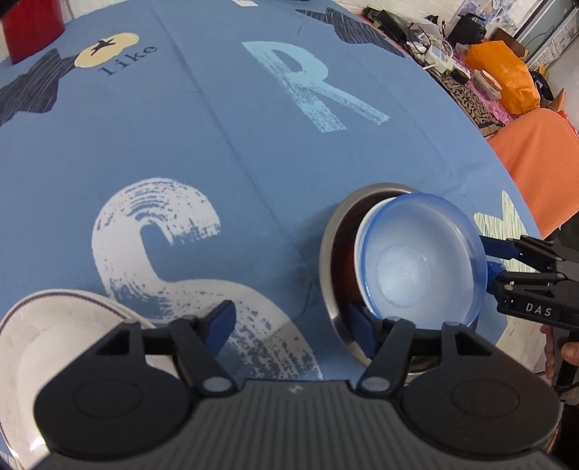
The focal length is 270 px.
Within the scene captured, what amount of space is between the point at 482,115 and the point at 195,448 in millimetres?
969

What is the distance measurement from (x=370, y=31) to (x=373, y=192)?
51.3 centimetres

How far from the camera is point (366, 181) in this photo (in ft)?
0.84

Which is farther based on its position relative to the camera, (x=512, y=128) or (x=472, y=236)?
(x=512, y=128)

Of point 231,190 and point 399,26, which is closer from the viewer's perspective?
point 231,190

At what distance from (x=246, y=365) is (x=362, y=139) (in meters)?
0.25

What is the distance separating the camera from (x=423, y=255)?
18.2 cm

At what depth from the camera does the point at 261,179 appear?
8.74 inches

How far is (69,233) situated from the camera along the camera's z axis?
0.516 feet

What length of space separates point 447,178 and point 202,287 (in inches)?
11.93

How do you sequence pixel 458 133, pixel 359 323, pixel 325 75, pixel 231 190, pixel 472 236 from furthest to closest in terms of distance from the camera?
pixel 458 133 → pixel 325 75 → pixel 231 190 → pixel 472 236 → pixel 359 323

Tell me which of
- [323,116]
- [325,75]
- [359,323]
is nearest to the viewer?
[359,323]

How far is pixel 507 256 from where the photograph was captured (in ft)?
0.67

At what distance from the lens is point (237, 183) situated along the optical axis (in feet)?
0.70

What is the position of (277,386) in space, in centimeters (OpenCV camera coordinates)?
(-0.5, 3.5, 5.9)

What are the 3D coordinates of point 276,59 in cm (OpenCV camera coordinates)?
(-3.0, -24.1, 30.1)

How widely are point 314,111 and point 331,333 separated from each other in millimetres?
227

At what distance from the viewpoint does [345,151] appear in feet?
0.86

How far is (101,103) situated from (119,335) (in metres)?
0.27

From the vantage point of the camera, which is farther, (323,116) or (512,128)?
(512,128)

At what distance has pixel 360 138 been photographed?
27.8 centimetres

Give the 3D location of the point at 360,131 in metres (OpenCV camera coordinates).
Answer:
(0.069, -0.123, 0.283)

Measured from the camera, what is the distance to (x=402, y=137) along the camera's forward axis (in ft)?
1.00
